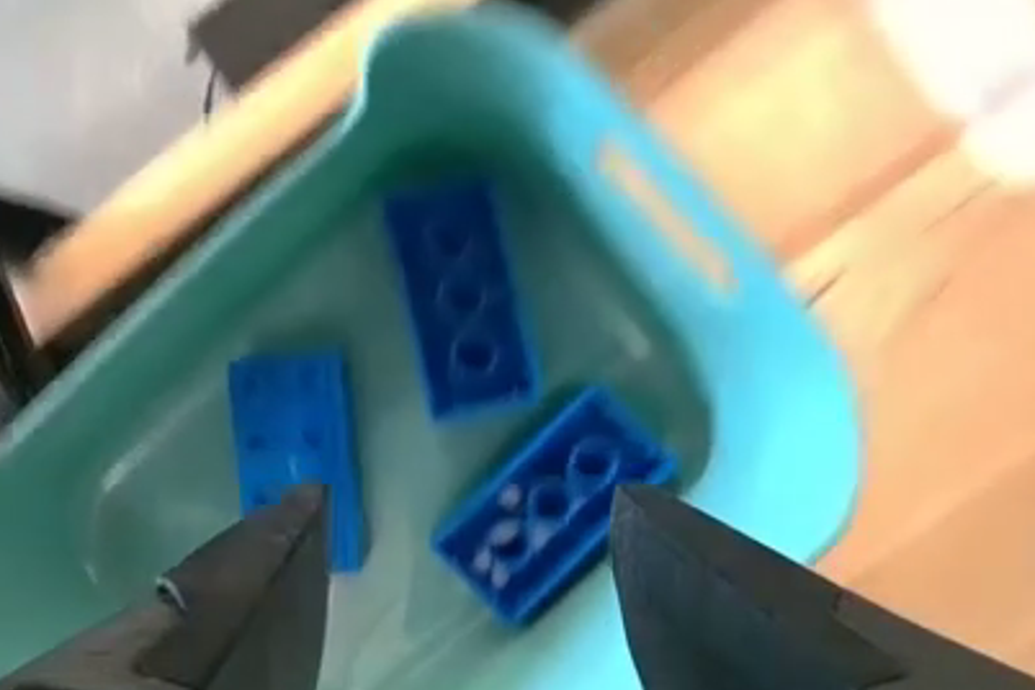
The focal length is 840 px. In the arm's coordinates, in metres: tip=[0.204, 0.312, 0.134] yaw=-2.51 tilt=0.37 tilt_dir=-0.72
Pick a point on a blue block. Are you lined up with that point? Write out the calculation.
Blue block: at (521, 539)
Where the gripper would land: (485, 446)
Error right in the picture ≈ 0.010 m
Error up in the picture ≈ -0.025 m
Picture right, in the arm's axes = (cos(yaw), sin(yaw)) = (cos(-2.51), sin(-2.51)) = (-0.807, -0.590)
Picture up, in the arm's axes = (-sin(yaw), cos(yaw)) = (0.590, -0.807)
Move = error right · picture right + error up · picture up = 0.010 · (-0.807, -0.590) + (-0.025) · (0.590, -0.807) = (-0.023, 0.014) m
Target = tip + move = (0.204, 0.312) + (-0.023, 0.014) = (0.181, 0.326) m
Length of the move = √((-0.023)² + 0.014²) = 0.027 m
Lined up (within 0.02 m)? 0.027 ≥ 0.02, so no
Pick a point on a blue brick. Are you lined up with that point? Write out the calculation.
Blue brick: at (475, 356)
Where the gripper would land: (485, 446)
Error right in the picture ≈ -0.003 m
Error up in the picture ≈ 0.026 m
Picture right, in the arm's axes = (cos(yaw), sin(yaw)) = (cos(-2.51), sin(-2.51)) = (-0.807, -0.590)
Picture up, in the arm's axes = (-sin(yaw), cos(yaw)) = (0.590, -0.807)
Move = error right · picture right + error up · picture up = -0.003 · (-0.807, -0.590) + 0.026 · (0.590, -0.807) = (0.018, -0.019) m
Target = tip + move = (0.204, 0.312) + (0.018, -0.019) = (0.222, 0.293) m
Length of the move = √(0.018² + (-0.019)²) = 0.026 m
Lined up (within 0.02 m)? 0.026 ≥ 0.02, so no
